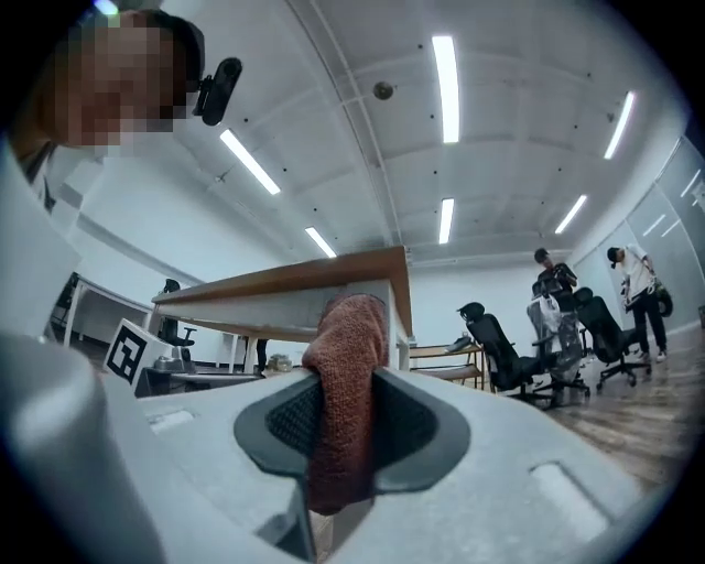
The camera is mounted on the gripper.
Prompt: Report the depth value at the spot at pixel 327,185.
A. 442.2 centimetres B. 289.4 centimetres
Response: B. 289.4 centimetres

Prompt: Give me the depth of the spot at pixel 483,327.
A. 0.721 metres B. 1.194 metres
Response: B. 1.194 metres

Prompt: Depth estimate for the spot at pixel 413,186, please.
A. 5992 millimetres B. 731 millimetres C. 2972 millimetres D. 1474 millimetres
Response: C. 2972 millimetres

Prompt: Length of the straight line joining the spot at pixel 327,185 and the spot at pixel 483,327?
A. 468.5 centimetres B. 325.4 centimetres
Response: B. 325.4 centimetres

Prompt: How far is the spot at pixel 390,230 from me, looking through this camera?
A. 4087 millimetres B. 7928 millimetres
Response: A. 4087 millimetres

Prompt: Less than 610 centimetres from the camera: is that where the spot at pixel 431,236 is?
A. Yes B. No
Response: A. Yes

